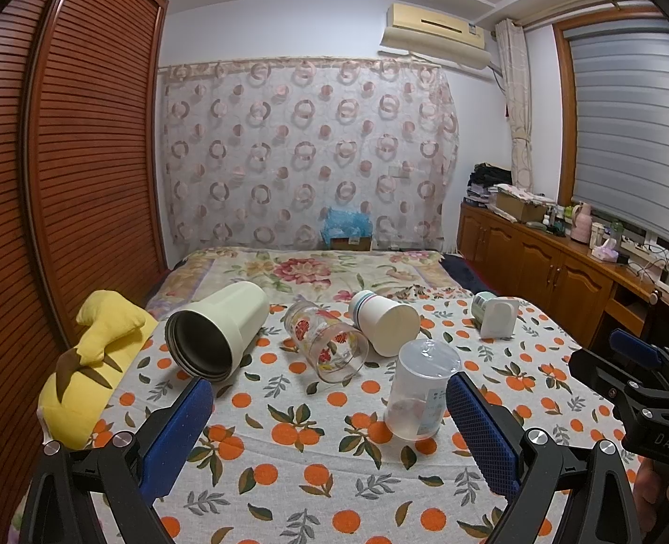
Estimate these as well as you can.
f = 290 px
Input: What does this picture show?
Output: A robot gripper reaches toward several cups and containers on a table with a patterned cloth, in a room with a bed and wooden cabinets.
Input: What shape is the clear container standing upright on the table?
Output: It is roughly cylindrical.
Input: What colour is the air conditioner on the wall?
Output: Pale yellow or cream
Input: Tell me how far into the scene pixel column 354, row 376 sits, measured from the camera. Report lengths in centimeters.
Output: 31 cm
Input: Determine the distance from the white paper cup located at column 385, row 321 to pixel column 399, row 261. Report lengths in centimeters.
Output: 121 cm
Input: For this image, determine the depth of the yellow plush toy located at column 90, row 361. Report lengths in centimeters.
Output: 37 cm
